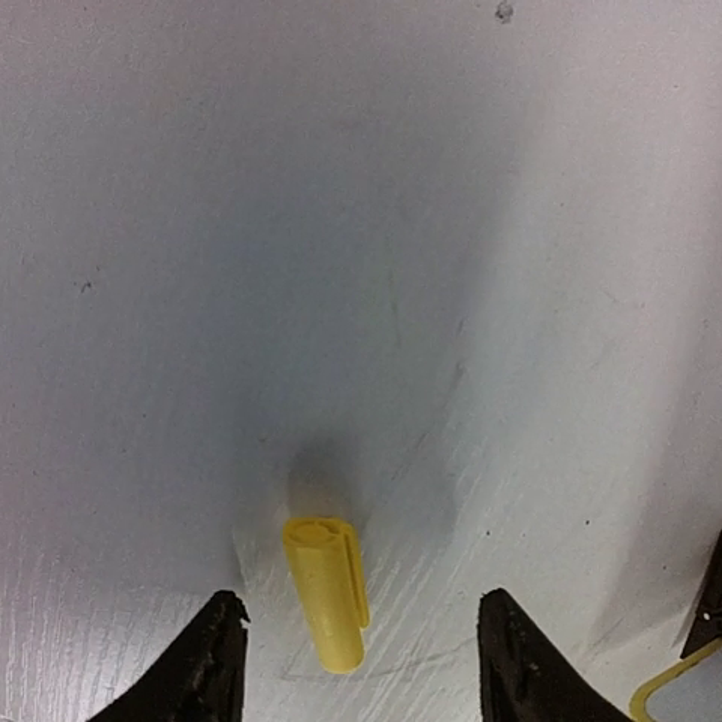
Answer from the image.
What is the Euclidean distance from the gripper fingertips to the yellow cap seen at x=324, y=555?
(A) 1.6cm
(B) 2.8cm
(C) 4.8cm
A
